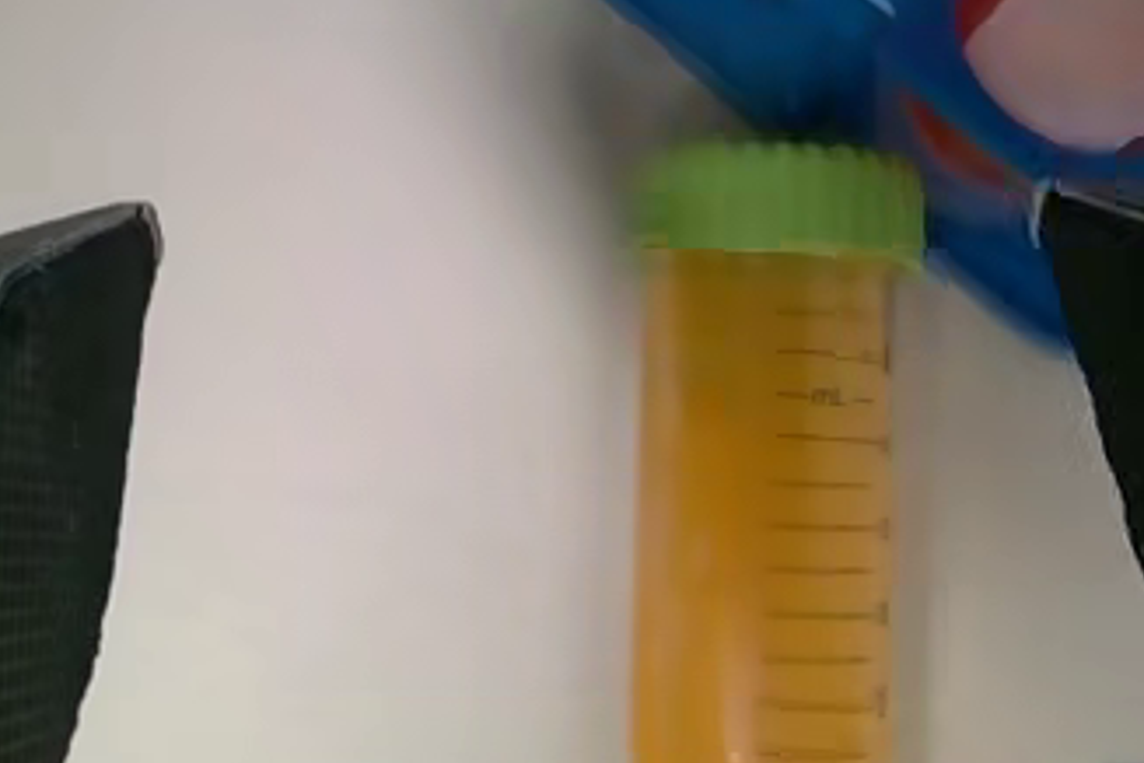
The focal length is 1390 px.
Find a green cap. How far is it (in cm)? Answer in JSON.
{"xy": [816, 201], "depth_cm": 15.5}
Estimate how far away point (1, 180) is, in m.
0.191
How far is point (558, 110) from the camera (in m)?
0.187
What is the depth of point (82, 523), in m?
0.087
